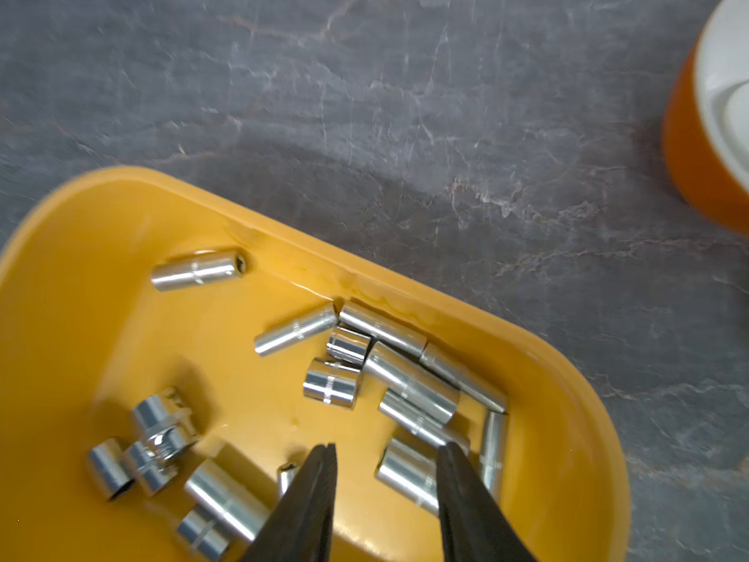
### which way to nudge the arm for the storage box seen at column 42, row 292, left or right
I'd say left.

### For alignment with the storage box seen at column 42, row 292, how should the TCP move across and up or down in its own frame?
The gripper should go 15.4cm left and 2.1cm up.

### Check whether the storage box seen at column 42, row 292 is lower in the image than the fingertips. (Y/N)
N.

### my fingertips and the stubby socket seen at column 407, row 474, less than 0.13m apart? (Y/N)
Y

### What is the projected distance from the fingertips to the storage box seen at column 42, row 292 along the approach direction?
About 5.9cm along the axis.

